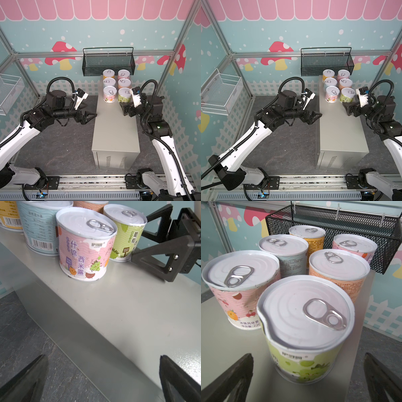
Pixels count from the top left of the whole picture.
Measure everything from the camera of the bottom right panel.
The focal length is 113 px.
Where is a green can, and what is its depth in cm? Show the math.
Position in the image: (304, 323)
Opposite edges: (266, 340), (354, 312)
Apparent span = sqrt((354 - 266)^2 + (340 - 312)^2) = 92 px
True span: about 6.4 cm
Distance from the camera = focal length * true span / apparent span = 113 * 6.4 / 92 = 7.9 cm
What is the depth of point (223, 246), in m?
0.756
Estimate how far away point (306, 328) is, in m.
0.075
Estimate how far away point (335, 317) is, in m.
0.083
